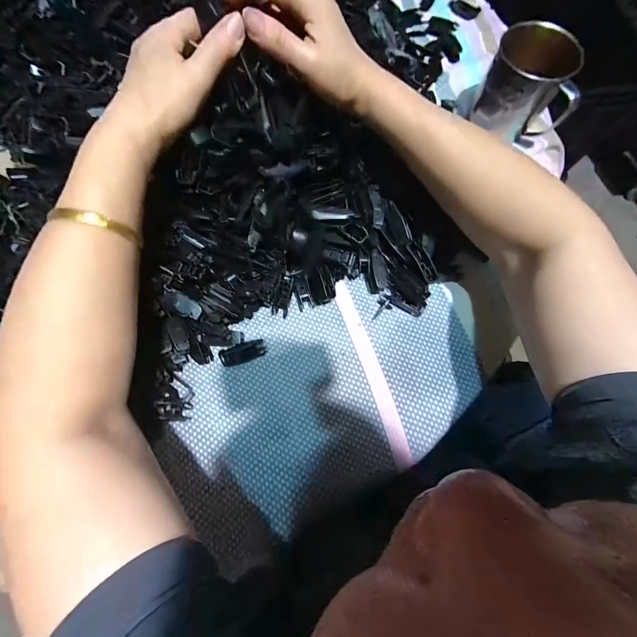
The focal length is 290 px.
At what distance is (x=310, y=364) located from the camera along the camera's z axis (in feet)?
1.026

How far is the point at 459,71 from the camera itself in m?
0.442

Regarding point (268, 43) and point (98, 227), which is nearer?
point (98, 227)

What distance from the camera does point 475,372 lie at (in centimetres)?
30.8

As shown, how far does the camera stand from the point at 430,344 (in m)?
0.320

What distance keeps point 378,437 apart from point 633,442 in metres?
0.185

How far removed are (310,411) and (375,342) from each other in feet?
0.339

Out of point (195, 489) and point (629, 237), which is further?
point (629, 237)

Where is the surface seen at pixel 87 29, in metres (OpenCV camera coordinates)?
(-0.271, -0.340, 0.337)

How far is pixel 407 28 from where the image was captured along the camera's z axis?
478mm

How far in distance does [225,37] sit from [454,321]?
323 millimetres

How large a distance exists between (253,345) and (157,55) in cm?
24.9

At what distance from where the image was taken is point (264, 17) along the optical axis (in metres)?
0.204

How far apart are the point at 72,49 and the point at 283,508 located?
57.1 centimetres

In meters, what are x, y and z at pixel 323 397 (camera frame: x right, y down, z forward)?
(0.006, 0.084, 0.304)

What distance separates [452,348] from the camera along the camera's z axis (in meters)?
0.318

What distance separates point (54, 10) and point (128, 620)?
0.587 m

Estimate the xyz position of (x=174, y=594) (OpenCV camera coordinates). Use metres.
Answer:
(-0.071, 0.136, 0.141)

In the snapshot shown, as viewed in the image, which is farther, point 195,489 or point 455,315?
point 455,315

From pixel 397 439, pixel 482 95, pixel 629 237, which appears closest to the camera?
pixel 397 439

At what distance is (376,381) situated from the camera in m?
0.307

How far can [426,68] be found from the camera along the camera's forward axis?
16.11 inches

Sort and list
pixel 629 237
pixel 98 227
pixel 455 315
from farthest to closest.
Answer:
pixel 629 237, pixel 455 315, pixel 98 227
